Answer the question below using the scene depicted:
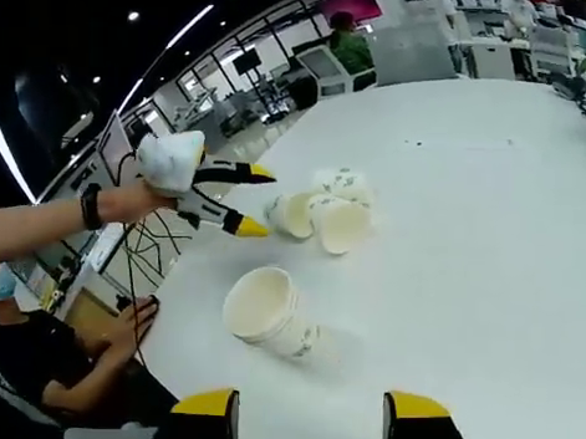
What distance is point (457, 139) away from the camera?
0.457 metres

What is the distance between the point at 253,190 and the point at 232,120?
4.963 m

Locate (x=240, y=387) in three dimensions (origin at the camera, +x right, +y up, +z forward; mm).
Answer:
(-68, -202, 268)

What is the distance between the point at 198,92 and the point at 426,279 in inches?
247.27

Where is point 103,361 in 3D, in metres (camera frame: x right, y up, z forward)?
(-0.428, -0.283, 0.400)

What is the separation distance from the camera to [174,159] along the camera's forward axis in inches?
10.59

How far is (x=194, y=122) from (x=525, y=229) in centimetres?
518.7

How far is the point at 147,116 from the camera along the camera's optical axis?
5169 mm

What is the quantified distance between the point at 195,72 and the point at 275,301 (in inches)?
247.99

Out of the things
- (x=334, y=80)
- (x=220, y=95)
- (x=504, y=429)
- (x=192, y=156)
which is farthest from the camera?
(x=220, y=95)

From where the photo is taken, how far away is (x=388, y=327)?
0.247 m

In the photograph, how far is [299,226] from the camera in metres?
0.413

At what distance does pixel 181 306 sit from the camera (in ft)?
1.494

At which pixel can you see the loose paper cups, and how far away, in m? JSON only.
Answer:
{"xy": [326, 209], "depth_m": 0.357}

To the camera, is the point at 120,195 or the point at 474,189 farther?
the point at 474,189

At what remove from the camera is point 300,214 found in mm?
410

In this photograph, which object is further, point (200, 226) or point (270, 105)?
point (270, 105)

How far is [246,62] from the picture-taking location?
3.741 meters
